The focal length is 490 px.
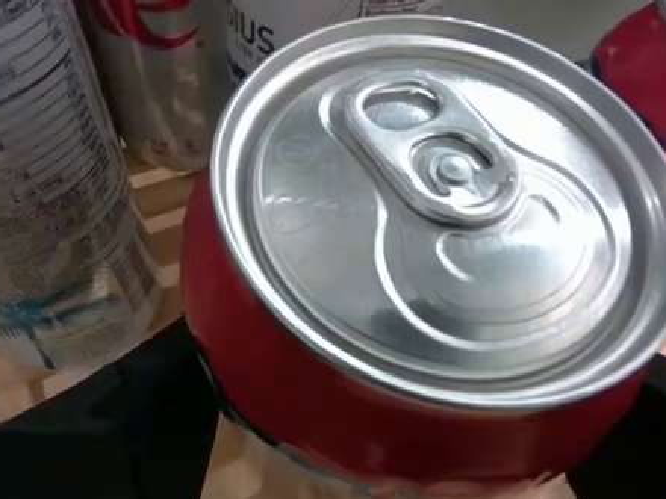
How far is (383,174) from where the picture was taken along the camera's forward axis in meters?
0.065

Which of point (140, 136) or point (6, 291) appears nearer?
point (6, 291)

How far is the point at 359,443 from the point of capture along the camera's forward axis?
61 mm

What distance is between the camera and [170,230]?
0.653 feet

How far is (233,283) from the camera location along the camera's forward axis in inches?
2.46

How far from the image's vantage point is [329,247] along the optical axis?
0.061 meters

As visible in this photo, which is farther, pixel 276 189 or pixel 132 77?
pixel 132 77

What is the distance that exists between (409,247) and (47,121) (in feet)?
0.259

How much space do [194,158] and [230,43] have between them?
3.47 inches

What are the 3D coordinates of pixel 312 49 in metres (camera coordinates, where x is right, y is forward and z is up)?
(-0.003, 0.074, 0.031)

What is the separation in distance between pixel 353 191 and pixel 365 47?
0.088 ft

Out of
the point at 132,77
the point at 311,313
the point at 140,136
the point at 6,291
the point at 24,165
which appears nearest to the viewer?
the point at 311,313

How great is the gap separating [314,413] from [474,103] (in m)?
0.051

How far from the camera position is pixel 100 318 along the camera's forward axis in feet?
0.472

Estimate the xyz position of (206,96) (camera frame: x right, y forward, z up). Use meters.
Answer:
(-0.047, 0.183, 0.057)

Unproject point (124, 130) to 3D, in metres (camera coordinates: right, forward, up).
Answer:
(-0.085, 0.201, 0.049)

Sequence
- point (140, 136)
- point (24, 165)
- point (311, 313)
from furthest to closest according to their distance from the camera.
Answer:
point (140, 136) → point (24, 165) → point (311, 313)

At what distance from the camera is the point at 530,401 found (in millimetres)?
54

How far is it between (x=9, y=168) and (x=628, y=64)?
129 millimetres

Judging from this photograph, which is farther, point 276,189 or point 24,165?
point 24,165

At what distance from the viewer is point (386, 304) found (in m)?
0.059

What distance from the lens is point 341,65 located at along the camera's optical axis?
0.075 m

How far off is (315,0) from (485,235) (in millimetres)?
69
